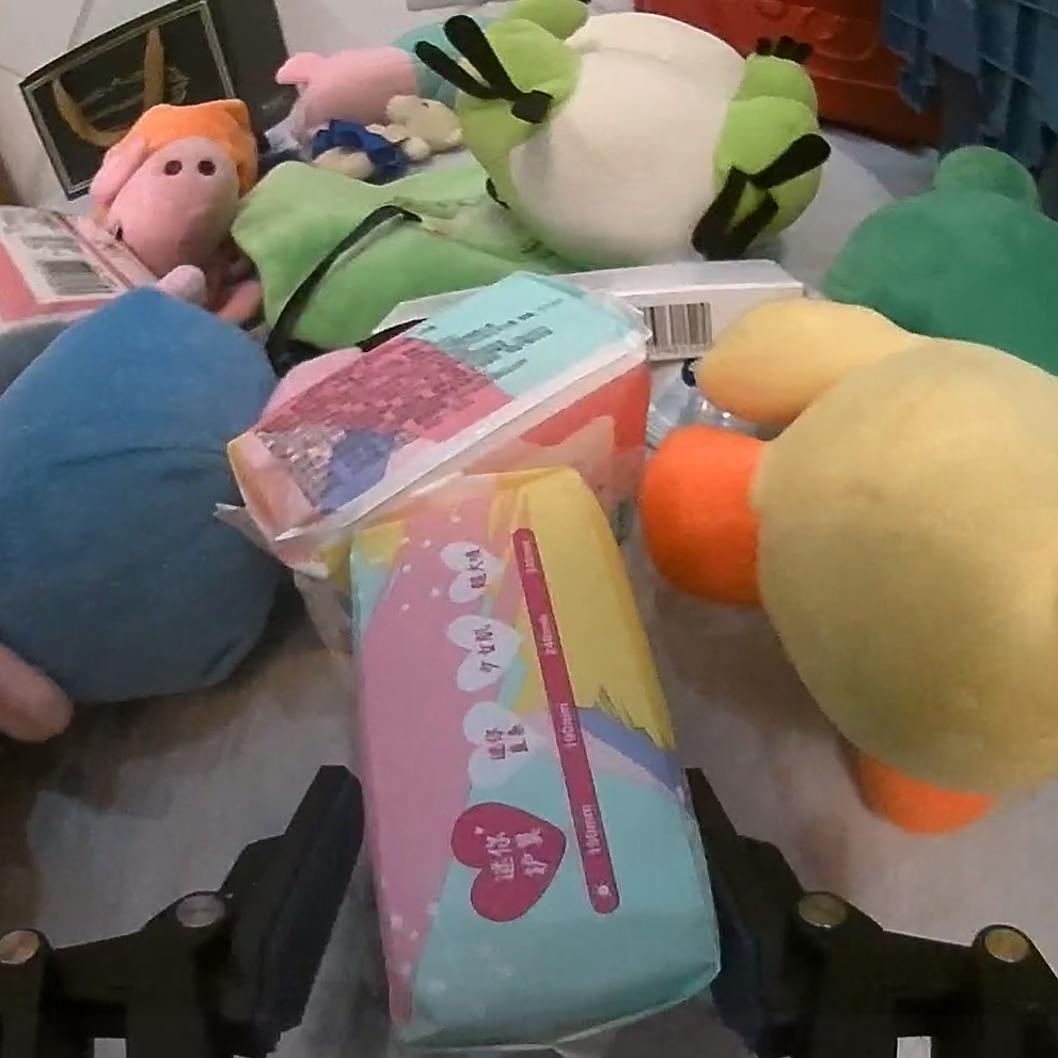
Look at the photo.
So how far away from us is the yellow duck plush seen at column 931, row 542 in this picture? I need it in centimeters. 7.2 cm
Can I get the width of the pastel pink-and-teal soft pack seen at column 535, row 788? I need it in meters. 0.041 m
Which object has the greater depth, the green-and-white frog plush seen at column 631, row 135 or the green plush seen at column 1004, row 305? the green-and-white frog plush
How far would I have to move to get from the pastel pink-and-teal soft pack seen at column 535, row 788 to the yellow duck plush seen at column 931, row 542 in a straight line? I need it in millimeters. 60 mm
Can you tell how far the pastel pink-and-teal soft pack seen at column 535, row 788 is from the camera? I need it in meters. 0.080 m
